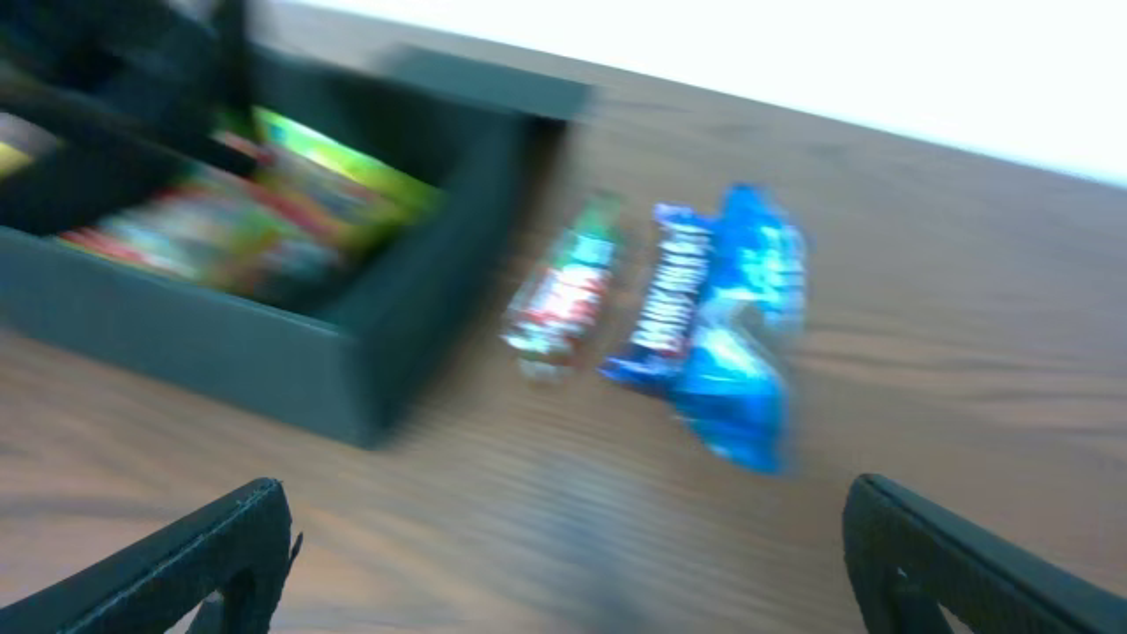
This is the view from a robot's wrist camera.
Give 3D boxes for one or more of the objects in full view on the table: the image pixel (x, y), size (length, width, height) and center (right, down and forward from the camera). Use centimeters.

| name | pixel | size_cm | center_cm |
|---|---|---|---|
| blue snack wrapper | [731, 390] | [19.6, 6.5, 4.7] | [10.8, -1.2, 31.8] |

